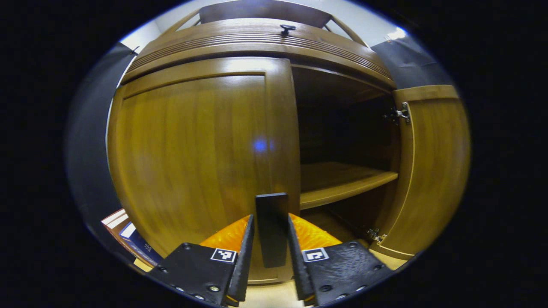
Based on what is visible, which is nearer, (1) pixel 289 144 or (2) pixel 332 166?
(1) pixel 289 144

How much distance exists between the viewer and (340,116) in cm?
41.5

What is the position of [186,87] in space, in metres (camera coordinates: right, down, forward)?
(-0.094, -0.086, 0.112)

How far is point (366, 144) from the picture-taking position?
1.018ft

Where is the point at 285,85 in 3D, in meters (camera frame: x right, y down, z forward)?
(0.015, -0.090, 0.135)

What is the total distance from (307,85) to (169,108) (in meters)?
0.23

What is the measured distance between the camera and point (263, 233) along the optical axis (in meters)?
0.12

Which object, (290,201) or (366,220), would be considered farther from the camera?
(366,220)

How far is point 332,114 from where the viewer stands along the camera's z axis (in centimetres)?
45.8

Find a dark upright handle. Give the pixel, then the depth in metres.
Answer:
(272, 226), 0.125 metres

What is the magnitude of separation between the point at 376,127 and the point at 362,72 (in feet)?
0.59

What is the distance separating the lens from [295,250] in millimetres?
69

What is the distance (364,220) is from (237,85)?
18.62 inches

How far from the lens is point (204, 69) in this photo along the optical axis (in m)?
0.11

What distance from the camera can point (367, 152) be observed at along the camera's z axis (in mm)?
307

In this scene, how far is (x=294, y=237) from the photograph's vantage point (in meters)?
0.09

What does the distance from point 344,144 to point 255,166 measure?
1.251ft

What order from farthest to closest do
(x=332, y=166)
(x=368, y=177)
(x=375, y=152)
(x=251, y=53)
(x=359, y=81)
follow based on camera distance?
(x=332, y=166)
(x=375, y=152)
(x=368, y=177)
(x=359, y=81)
(x=251, y=53)
